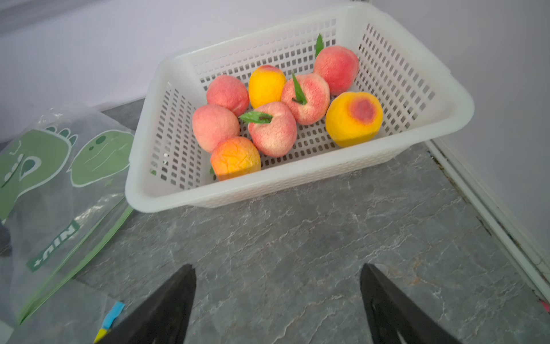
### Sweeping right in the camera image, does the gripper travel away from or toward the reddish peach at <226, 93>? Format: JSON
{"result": "away from"}

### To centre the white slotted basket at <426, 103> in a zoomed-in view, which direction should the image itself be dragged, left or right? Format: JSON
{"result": "left"}

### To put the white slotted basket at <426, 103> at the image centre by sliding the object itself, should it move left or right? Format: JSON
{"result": "left"}

